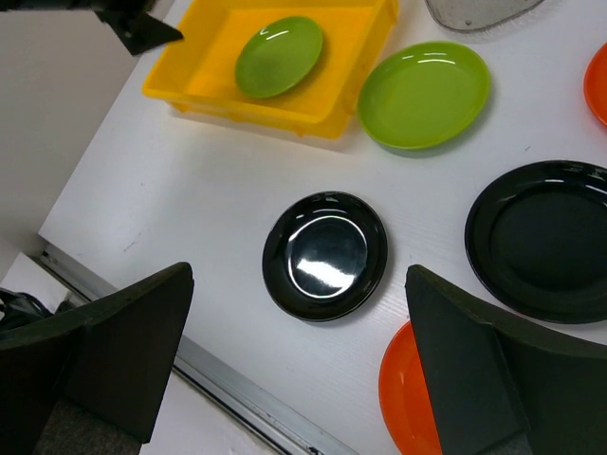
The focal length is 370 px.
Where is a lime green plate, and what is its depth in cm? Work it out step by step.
Location: (427, 92)
Opposite edges: (363, 125), (485, 64)
Size in pixels = √((485 − 363)² + (125 − 64)²) = 136 px
Physical size ≈ 15.0 cm
Distance = focal length × physical size ÷ size in pixels = 370 × 15.0 ÷ 136 = 40.8 cm
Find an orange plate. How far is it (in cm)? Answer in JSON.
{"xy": [403, 392], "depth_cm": 34.1}
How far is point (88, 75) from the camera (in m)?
0.695
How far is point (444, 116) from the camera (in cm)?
42.4
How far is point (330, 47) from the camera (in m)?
0.540
